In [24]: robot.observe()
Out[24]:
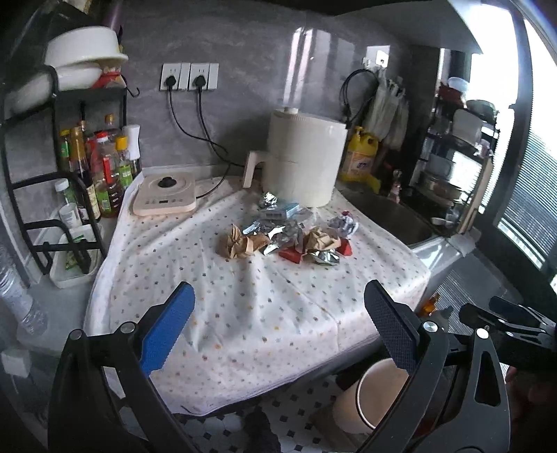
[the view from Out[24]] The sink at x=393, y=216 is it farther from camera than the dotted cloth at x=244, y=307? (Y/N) Y.
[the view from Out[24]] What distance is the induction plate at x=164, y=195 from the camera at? 51.2 cm.
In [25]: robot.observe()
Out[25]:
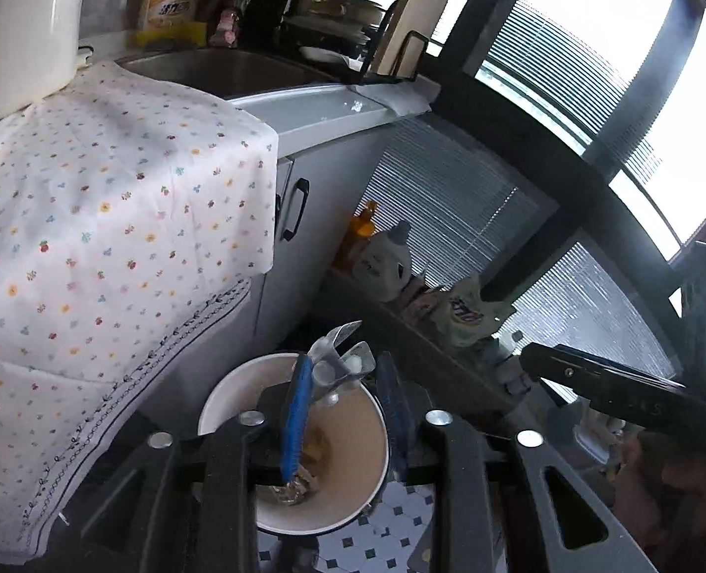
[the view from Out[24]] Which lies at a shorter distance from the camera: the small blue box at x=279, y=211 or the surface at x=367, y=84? The small blue box at x=279, y=211.
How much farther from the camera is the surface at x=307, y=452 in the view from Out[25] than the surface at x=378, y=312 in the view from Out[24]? 40.4 cm.
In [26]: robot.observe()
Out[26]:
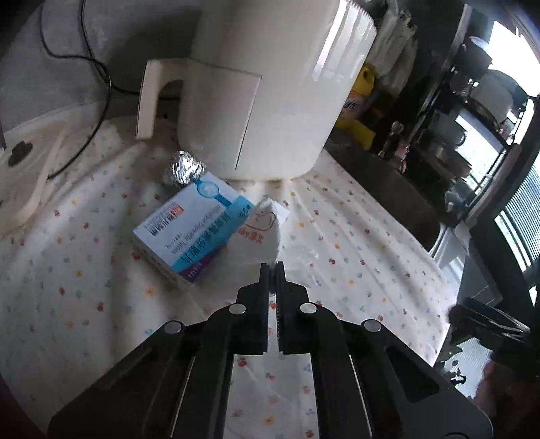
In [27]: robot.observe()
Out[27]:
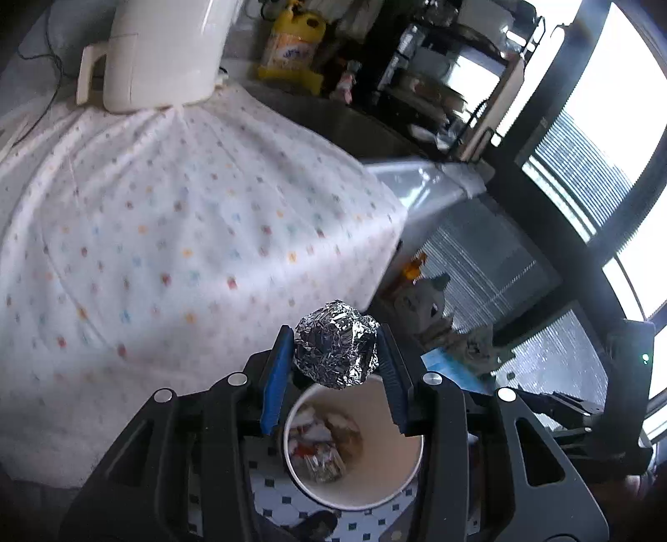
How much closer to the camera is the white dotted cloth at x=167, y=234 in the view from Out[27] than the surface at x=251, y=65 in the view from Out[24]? 38.1 cm.
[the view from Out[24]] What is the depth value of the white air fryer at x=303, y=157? 52.1 cm.
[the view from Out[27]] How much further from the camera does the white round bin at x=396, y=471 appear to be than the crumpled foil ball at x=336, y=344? 23.0 cm.
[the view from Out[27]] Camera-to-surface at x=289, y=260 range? 19.5 cm.
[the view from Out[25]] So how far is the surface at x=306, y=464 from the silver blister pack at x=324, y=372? 45.7 cm.
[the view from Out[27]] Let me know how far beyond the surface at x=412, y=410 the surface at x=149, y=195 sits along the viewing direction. 11.2 cm.
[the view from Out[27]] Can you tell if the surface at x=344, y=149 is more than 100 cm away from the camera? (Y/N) N.
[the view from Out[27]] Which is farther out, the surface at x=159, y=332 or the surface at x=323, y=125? The surface at x=323, y=125.
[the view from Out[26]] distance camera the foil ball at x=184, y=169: 19.1 cm.
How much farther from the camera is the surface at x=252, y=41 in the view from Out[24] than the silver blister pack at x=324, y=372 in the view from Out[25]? 35.9 cm.
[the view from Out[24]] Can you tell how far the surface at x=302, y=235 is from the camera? 43.2 cm.
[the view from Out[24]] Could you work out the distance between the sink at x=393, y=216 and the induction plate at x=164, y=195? 84.7 cm.
